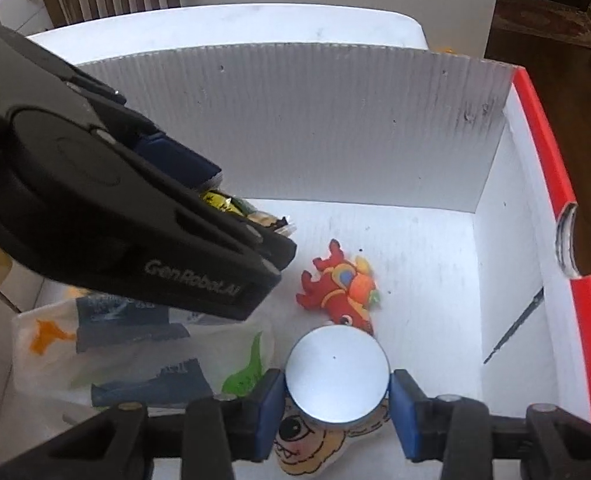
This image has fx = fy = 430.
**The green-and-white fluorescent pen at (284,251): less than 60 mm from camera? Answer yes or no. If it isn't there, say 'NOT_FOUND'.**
NOT_FOUND

